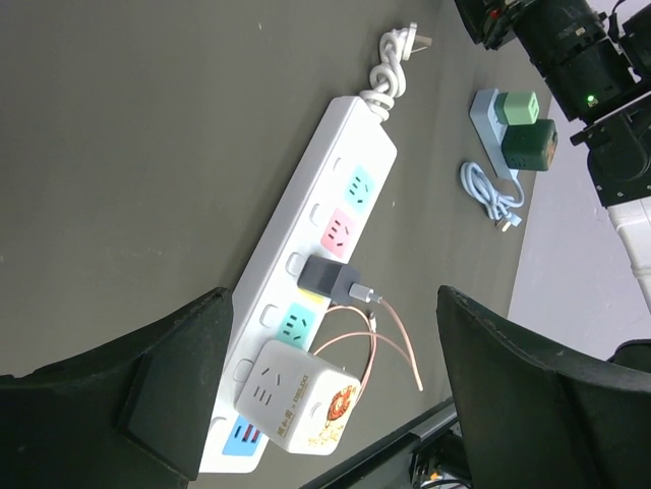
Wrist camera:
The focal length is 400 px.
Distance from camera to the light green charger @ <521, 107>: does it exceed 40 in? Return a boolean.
false
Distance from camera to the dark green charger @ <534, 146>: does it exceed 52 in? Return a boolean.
false
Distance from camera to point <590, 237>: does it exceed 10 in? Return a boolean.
true
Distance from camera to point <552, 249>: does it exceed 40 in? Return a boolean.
false
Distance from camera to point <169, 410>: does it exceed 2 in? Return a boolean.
true
